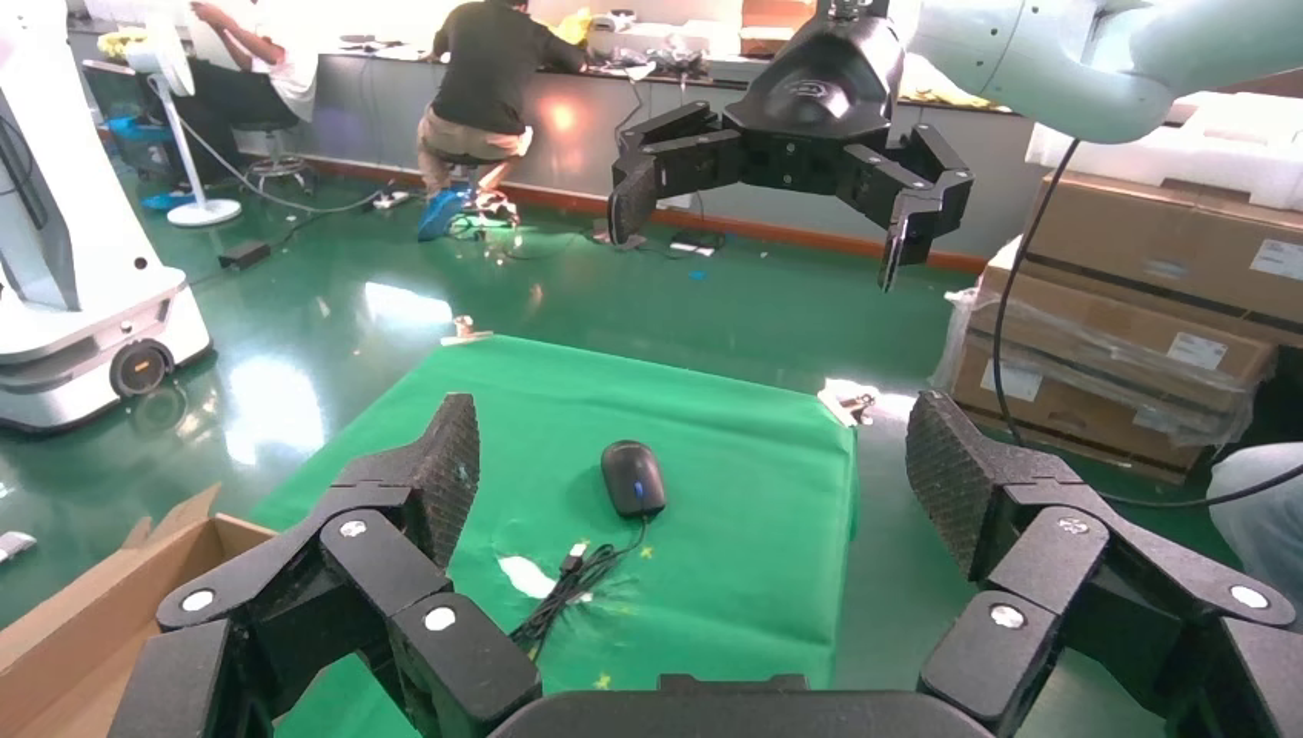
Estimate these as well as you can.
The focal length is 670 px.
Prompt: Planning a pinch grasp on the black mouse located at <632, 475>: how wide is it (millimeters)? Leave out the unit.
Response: 60

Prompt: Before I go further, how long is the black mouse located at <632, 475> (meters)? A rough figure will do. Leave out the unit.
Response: 0.09

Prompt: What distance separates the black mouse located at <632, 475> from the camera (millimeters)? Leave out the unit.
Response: 698

